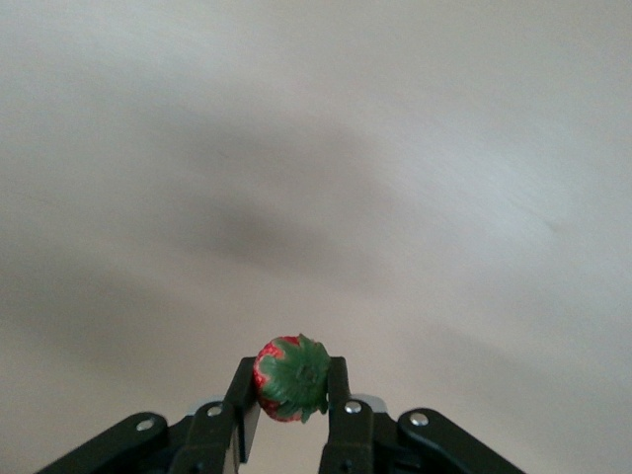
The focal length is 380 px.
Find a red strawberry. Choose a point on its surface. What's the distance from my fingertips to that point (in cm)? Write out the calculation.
Where the fingertips would meet: at (293, 377), depth ≈ 16.4 cm
Red strawberry: at (292, 362), depth ≈ 14.3 cm
Forward = object depth - fingertip depth = 14.3 - 16.4 = -2.1 cm
Right of the fingertips ≈ 0.1 cm
Down from the fingertips ≈ -1.3 cm
Distance = √(forward² + right² + down²) = √((-2.1)² + 0.1² + (-1.3)²) = 2.5 cm
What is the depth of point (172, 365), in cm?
32.4
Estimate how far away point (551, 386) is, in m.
0.285
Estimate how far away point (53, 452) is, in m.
0.359
